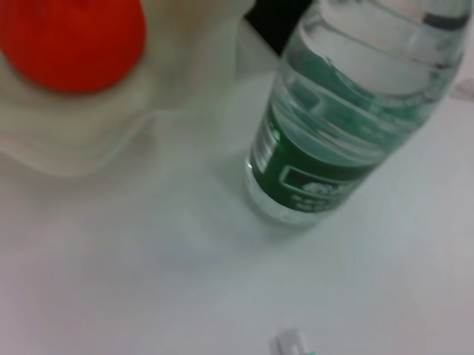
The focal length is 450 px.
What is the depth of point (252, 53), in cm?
30.1
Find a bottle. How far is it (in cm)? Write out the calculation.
Position in the image: (333, 132)
Edges: (276, 77), (421, 125)
Span in the image = √((421 − 276)² + (125 − 77)²) = 153 px
Physical span ≈ 5.6 cm
Distance = focal length × physical span ÷ span in the image = 450 × 5.6 ÷ 153 = 16.5 cm
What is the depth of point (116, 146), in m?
0.253
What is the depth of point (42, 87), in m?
0.266
